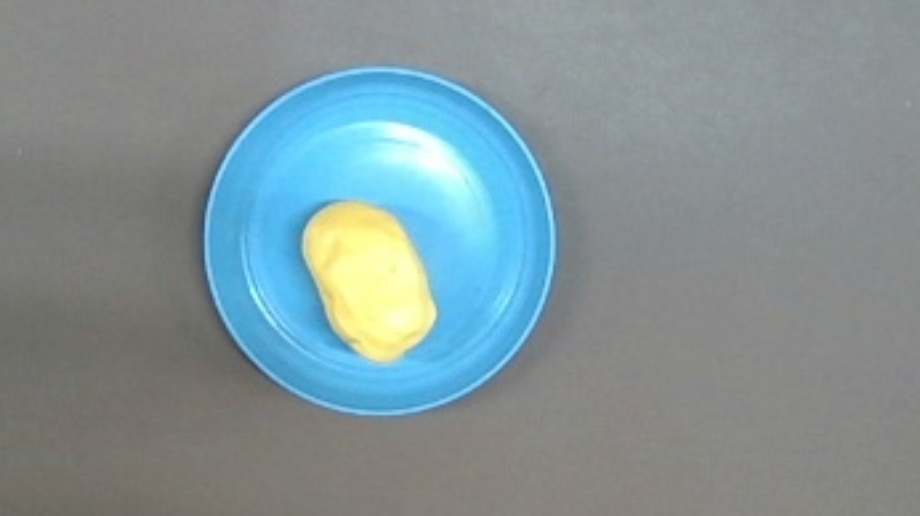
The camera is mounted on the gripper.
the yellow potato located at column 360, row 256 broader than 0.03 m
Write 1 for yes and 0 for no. 1
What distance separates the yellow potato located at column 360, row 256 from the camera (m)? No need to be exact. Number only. 0.55
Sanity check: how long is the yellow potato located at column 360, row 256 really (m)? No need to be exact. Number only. 0.09
